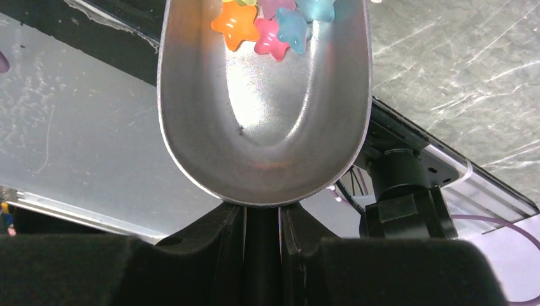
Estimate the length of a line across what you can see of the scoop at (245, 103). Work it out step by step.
Real size ≈ 8.2 cm
Edges: (158, 103), (370, 103)
Size in pixels = 370 - 158 = 212 px
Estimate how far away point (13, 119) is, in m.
0.367
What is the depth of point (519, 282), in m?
0.429
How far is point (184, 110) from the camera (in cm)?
11.6
